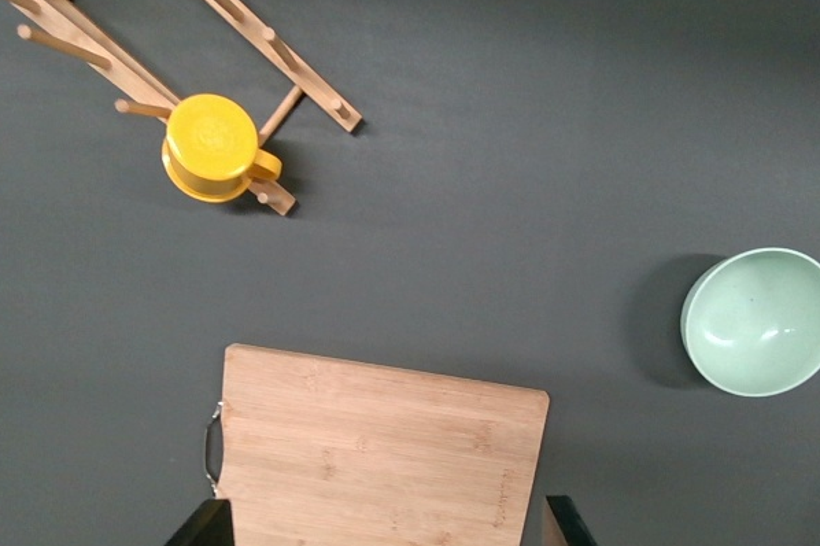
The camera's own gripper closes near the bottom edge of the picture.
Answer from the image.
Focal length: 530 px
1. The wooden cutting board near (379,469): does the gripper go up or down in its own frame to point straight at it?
down
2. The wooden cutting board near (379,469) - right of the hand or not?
no
